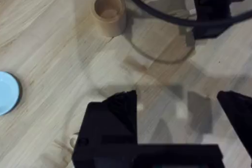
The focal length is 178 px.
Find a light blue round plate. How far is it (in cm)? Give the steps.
Pixel: (0, 92)
Edge pixels: (2, 71), (2, 115)
Apparent span = 115 - 71 = 44 px
True span ~ 7.6 cm
Depth = focal length * true span / apparent span = 178 * 7.6 / 44 = 30.7 cm
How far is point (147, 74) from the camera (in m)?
0.34
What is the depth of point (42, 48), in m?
0.34
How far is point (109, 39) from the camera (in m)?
0.34
